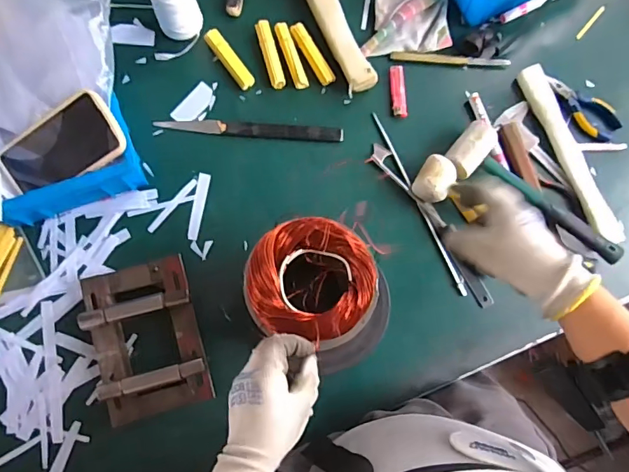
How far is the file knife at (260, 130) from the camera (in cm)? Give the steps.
Edges: (153, 124), (343, 136)
True size parallel to the image plane: about 27.8 cm
Size in the image = sqrt((343 - 153)^2 + (136 - 124)^2) = 190 px
Focal length: about 450 px
Distance from the camera = focal length * true size / size in the image = 450 * 27.8 / 190 = 65.8 cm
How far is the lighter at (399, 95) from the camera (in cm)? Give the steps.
Edges: (396, 65), (400, 118)
True size parallel to the image plane: about 8.1 cm
Size in the image = sqrt((400 - 396)^2 + (118 - 65)^2) = 53 px
Distance from the camera = focal length * true size / size in the image = 450 * 8.1 / 53 = 68.8 cm
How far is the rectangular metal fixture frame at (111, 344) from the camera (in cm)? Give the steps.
Edges: (123, 268), (162, 413)
True size parallel to the image plane: about 19.8 cm
Size in the image = sqrt((162 - 123)^2 + (413 - 268)^2) = 150 px
Distance from the camera = focal length * true size / size in the image = 450 * 19.8 / 150 = 59.4 cm
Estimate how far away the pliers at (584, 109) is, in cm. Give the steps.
Edges: (547, 77), (619, 129)
True size parallel to the image plane: about 13.9 cm
Size in the image = sqrt((619 - 547)^2 + (129 - 77)^2) = 89 px
Distance from the camera = focal length * true size / size in the image = 450 * 13.9 / 89 = 70.3 cm
